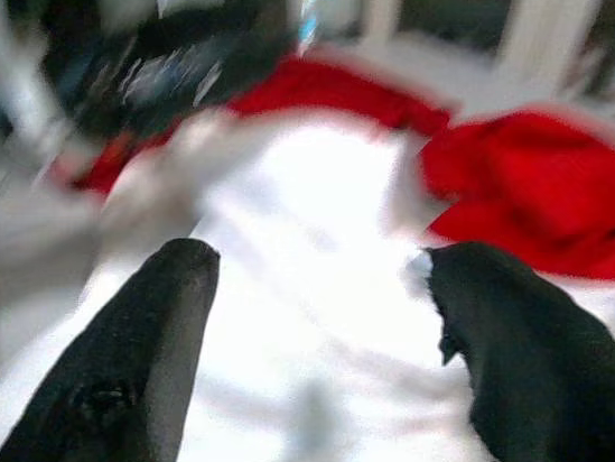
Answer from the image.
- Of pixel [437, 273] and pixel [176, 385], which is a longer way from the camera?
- pixel [437, 273]
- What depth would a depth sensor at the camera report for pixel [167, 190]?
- about 30.2 cm
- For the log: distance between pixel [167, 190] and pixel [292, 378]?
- about 16.5 cm
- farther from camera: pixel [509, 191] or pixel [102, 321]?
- pixel [509, 191]
